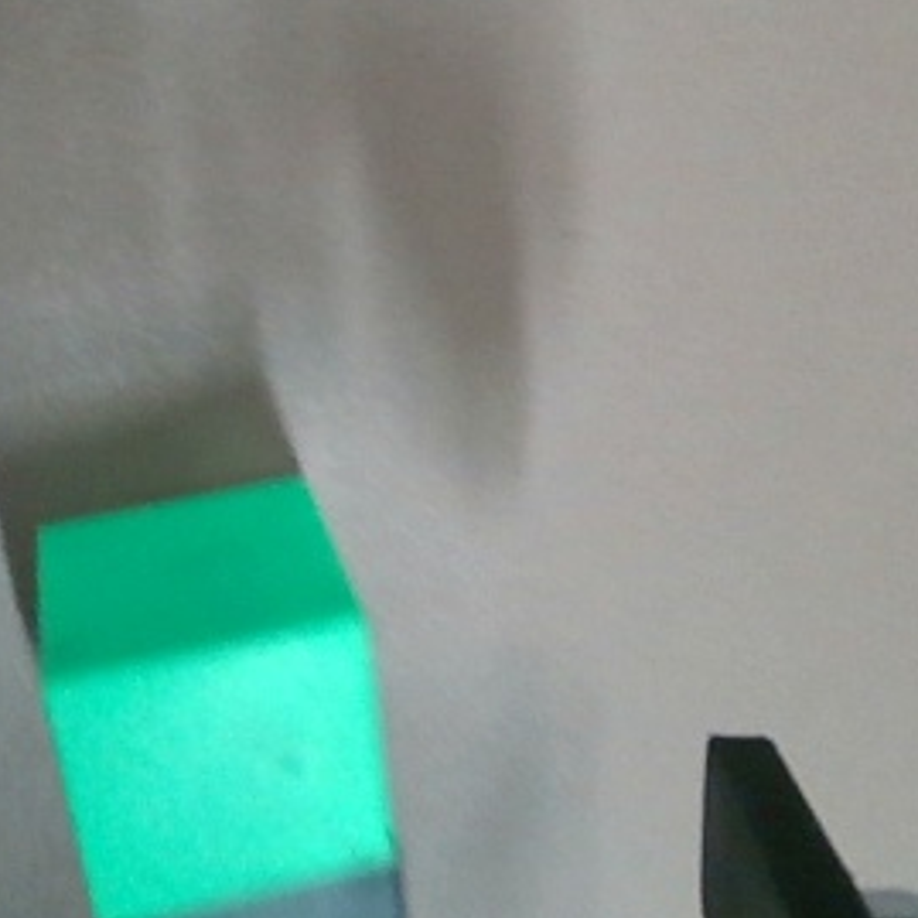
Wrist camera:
To grasp the small bright green cube at <199, 619>, the gripper must open about 0.032 metres.
Based on the photo, the length of the small bright green cube at <199, 619> is estimated at 0.046 metres.
Relative to the camera, the small bright green cube at <199, 619> sits at a depth of 0.139 metres.
